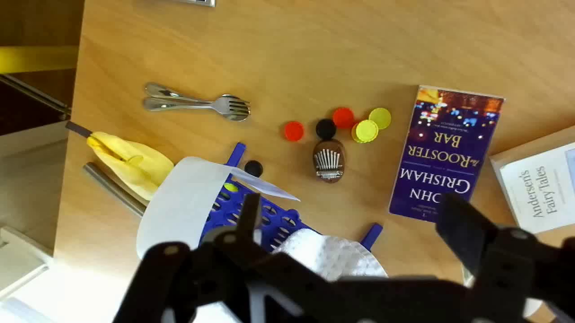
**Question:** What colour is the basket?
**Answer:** Blue

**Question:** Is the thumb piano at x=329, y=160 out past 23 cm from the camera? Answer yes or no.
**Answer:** yes

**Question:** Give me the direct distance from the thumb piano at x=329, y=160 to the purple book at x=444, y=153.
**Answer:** 15.9 cm

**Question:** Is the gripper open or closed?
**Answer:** The gripper is open, with its black fingers spread apart.

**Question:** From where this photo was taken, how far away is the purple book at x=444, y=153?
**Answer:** 45.2 cm

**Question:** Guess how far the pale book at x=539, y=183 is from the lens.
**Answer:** 43.4 cm

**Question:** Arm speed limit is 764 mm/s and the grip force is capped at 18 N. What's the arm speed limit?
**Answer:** 764 mm/s

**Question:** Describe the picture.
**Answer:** A black gripper reaches over a wooden table holding two books, a fork and spoon, a small thumb piano, coloured discs, a banana and a blue basket with white things in it.

